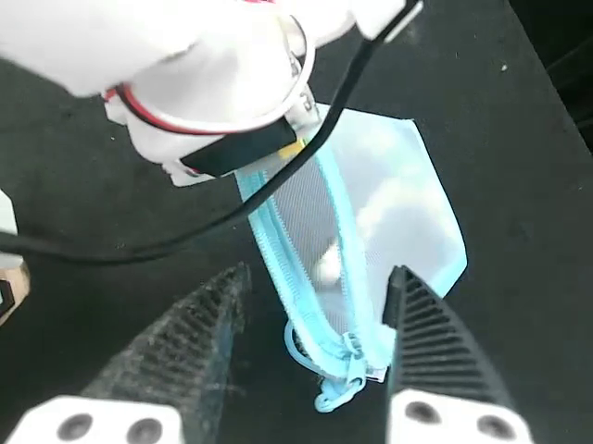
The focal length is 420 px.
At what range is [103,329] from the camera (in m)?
0.255

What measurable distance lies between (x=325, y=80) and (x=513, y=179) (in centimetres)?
19.4

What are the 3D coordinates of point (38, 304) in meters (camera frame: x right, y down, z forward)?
(-0.149, 0.051, 0.250)

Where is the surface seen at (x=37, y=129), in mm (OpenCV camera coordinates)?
(-164, -58, 274)

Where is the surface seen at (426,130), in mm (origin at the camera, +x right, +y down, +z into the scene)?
(119, -77, 369)

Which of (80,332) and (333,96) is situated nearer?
(80,332)

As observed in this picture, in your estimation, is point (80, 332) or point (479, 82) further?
point (479, 82)

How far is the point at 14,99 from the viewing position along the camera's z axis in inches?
10.83

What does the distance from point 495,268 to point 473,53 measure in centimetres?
21.2

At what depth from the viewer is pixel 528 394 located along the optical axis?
0.330 metres

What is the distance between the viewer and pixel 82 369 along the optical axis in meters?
0.247

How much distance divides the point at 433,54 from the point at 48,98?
0.325 m

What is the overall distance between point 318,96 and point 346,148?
0.053 m

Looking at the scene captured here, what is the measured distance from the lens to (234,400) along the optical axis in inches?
10.51

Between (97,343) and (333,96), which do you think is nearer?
(97,343)

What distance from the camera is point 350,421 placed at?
28.5 cm

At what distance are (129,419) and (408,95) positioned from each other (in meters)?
0.358

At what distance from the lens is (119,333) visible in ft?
0.842

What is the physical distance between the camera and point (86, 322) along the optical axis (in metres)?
0.254

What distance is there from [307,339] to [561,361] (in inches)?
11.16

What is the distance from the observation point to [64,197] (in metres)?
0.267
